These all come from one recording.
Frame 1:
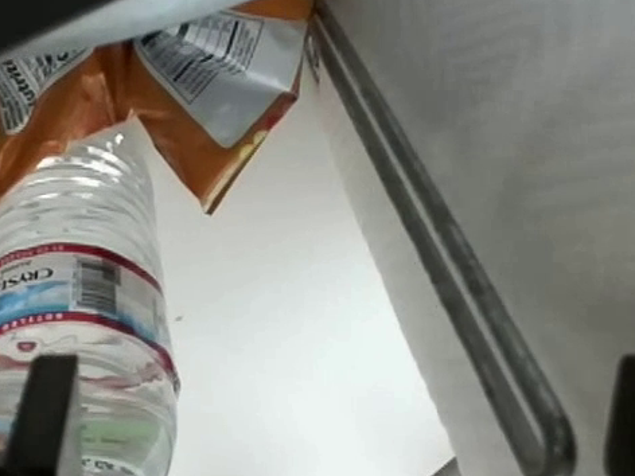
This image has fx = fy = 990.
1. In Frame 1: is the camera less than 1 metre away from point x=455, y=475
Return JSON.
{"answer": true}
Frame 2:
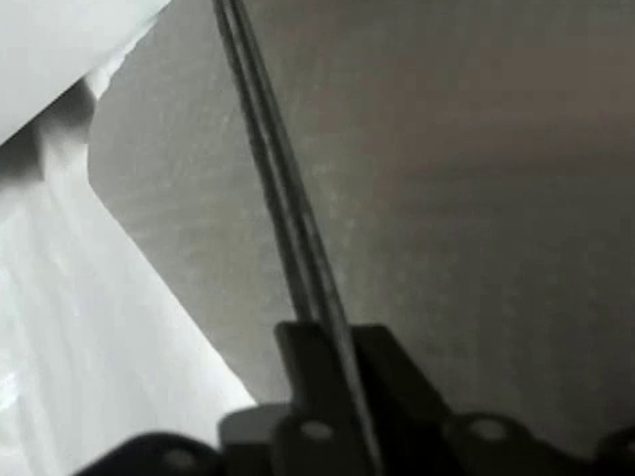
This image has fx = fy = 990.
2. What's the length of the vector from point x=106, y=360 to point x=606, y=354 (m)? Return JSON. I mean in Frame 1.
{"answer_m": 0.129}
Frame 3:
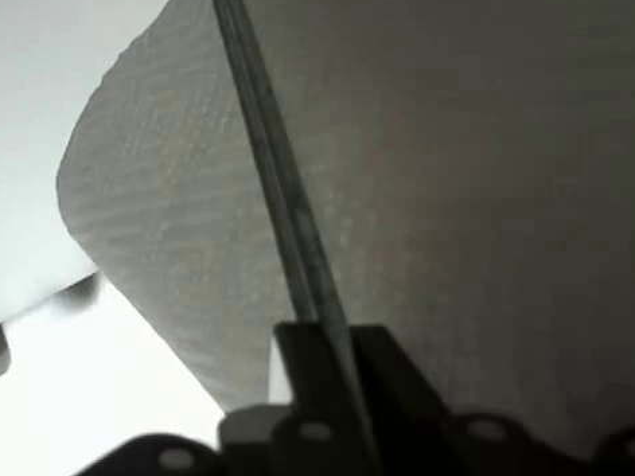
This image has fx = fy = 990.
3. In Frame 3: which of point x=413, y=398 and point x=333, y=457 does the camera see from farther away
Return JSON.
{"answer": "point x=413, y=398"}
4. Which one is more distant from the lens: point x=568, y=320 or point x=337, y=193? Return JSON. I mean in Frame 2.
{"answer": "point x=337, y=193"}
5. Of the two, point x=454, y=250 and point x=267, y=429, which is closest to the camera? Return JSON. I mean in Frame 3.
{"answer": "point x=267, y=429"}
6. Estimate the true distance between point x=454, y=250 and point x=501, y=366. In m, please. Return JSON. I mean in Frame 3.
{"answer_m": 0.021}
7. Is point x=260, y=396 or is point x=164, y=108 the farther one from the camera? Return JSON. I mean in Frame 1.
{"answer": "point x=260, y=396"}
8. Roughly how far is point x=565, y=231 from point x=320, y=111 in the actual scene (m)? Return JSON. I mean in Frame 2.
{"answer_m": 0.057}
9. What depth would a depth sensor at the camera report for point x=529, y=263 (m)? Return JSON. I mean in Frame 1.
{"answer_m": 0.194}
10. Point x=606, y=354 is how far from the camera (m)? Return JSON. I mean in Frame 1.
{"answer_m": 0.173}
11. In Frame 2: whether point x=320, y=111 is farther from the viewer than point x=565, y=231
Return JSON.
{"answer": true}
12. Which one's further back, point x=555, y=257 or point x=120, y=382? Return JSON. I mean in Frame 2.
{"answer": "point x=120, y=382"}
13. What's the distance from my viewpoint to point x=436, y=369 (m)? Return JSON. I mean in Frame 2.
{"answer_m": 0.162}
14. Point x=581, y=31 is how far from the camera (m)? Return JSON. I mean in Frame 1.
{"answer_m": 0.216}
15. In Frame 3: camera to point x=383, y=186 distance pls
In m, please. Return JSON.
{"answer_m": 0.180}
